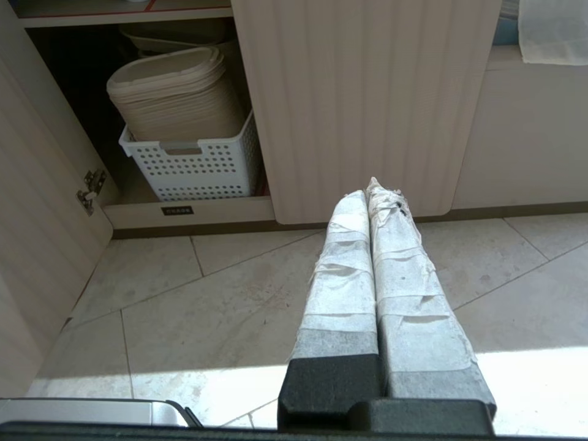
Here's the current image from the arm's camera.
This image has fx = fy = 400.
In this image, is the beige container seen at 174,98 narrower than 19 inches? Return a boolean. -> True
Between the white cloth seen at 577,32 and the basket seen at 204,169, which is further from where the shot was taken? -> The basket.
